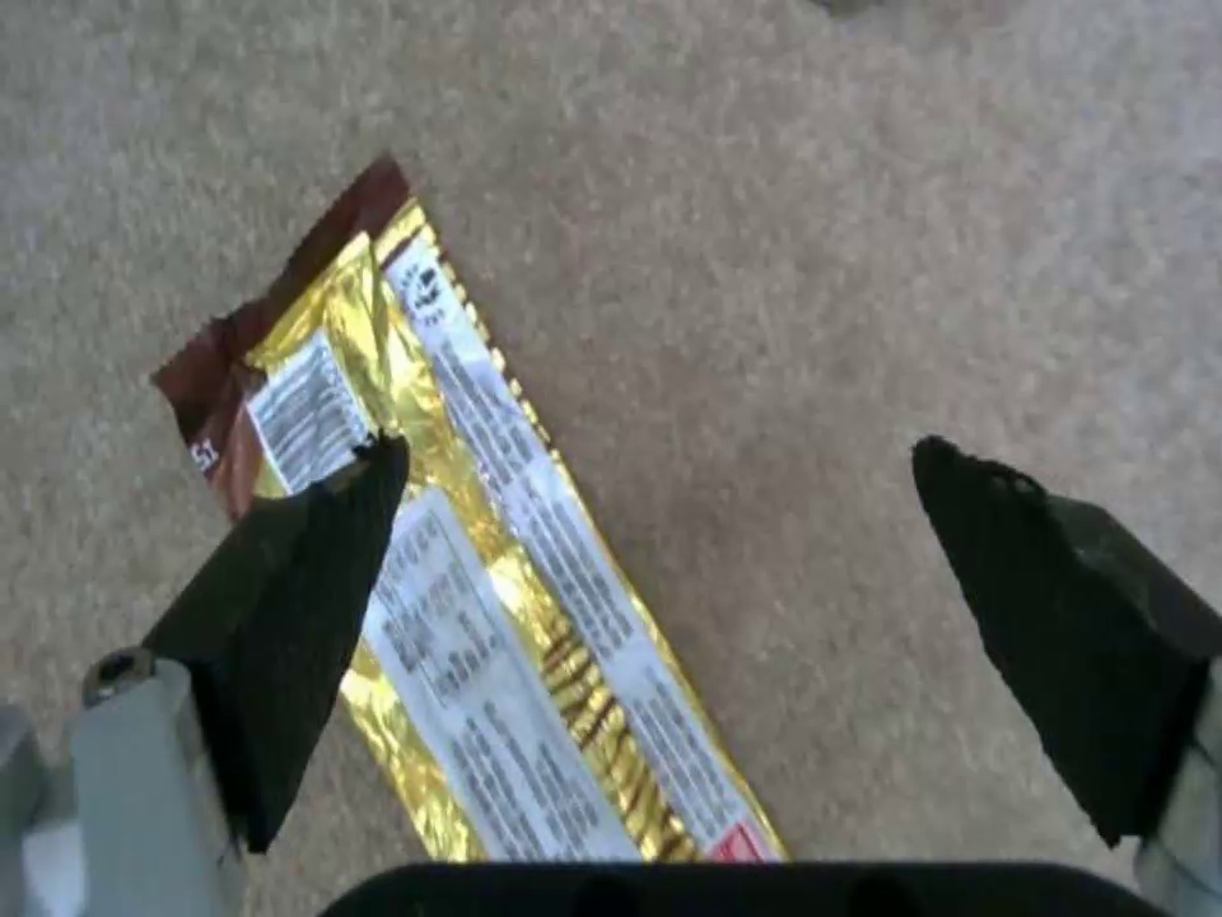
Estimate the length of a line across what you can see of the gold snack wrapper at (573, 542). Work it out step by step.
Physical size ~ 1.8 cm
Edge pixels: (535, 564), (596, 530)
Apparent size = sqrt((596 - 535)**2 + (564 - 530)**2) = 70 px
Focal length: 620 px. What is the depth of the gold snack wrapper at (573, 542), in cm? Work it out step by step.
Depth = focal length * physical size / apparent size = 620 * 1.8 / 70 = 15.9 cm
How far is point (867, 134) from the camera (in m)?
0.198
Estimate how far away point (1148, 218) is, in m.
0.205
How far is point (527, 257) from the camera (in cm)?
18.1
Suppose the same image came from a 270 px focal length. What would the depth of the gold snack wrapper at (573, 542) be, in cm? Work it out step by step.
Depth = focal length * physical size / apparent size = 270 * 1.8 / 70 = 6.9 cm
